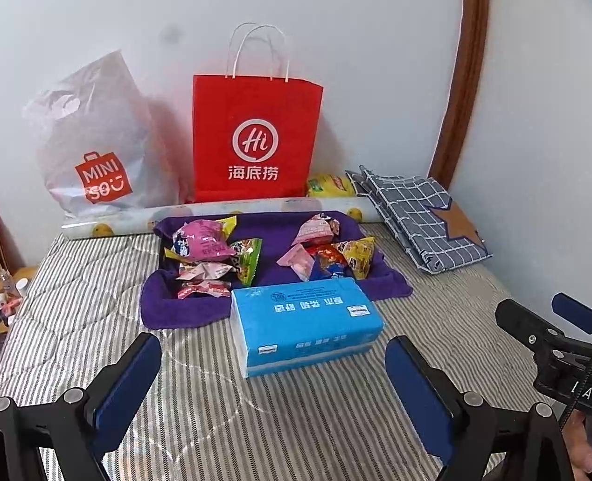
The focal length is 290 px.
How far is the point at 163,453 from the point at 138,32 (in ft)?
2.157

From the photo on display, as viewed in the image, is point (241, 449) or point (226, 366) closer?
point (241, 449)

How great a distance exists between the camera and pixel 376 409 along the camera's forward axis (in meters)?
0.262

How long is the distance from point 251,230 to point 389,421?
0.378 m

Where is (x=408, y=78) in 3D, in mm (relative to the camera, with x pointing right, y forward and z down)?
(299, 620, -422)

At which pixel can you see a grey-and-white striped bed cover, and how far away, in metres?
[81, 322], 0.284 metres

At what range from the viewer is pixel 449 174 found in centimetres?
77.0

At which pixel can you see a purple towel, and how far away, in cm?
(170, 308), 30.2 cm

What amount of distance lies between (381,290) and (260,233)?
0.231 m

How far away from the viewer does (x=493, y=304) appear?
44.7 centimetres

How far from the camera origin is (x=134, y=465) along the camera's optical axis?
165 millimetres

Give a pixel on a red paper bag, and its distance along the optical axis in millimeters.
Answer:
[256,140], 504 millimeters

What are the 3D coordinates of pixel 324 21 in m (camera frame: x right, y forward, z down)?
(0.073, 0.485, -0.473)

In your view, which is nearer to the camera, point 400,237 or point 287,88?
point 287,88

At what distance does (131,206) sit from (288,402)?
415mm

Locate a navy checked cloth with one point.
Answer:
(417, 215)

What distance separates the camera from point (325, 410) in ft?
0.840

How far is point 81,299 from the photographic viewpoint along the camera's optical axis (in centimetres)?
31.5

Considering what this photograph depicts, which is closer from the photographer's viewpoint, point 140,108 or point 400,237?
point 140,108

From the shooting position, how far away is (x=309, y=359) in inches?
11.40

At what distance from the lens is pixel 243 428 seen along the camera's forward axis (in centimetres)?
22.7

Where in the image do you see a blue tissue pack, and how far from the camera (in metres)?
(305, 322), 0.283 metres
